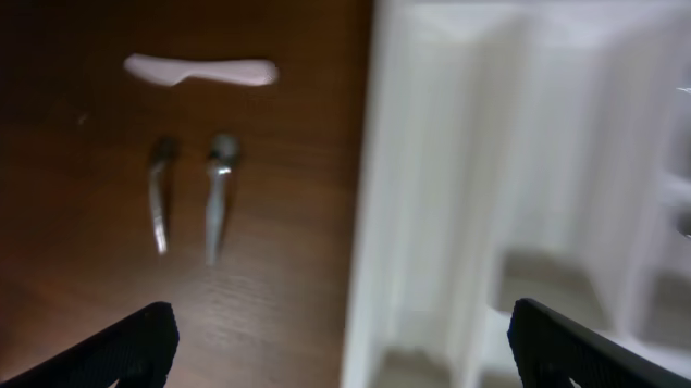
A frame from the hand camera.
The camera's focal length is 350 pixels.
The scene depth at the spot at (338, 97) is 305 millimetres.
Looking at the spot at (346, 99) and the spot at (223, 232), what sits nearer the lens is the spot at (346, 99).
As far as I can tell, the spot at (418, 243) is 296 millimetres from the camera.
The scene depth at the spot at (71, 302) is 453 millimetres.
Seen from the camera, the spot at (216, 274) lies at a depth of 370 millimetres.
Along the camera's viewing axis, the spot at (214, 279) is 371 millimetres out.
A straight line from the spot at (223, 232) to the spot at (346, 99) would be 183 millimetres long.
